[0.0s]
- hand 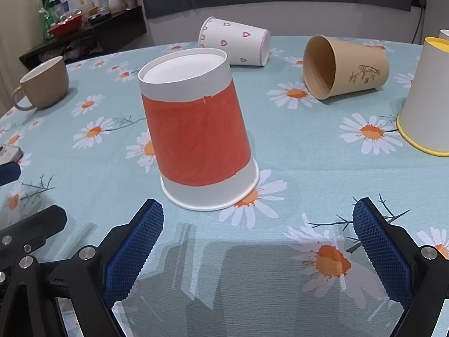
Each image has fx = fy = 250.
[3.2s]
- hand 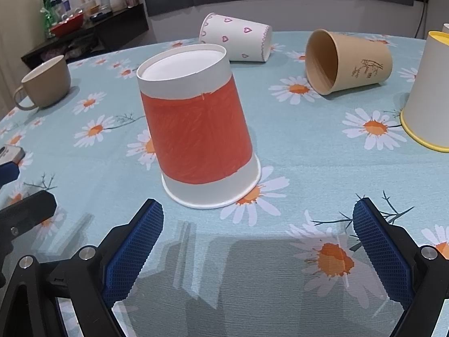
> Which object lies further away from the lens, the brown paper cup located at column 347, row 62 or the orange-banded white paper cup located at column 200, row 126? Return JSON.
{"answer": "brown paper cup"}
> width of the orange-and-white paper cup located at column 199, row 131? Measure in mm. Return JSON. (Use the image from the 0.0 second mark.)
{"answer_mm": 58}
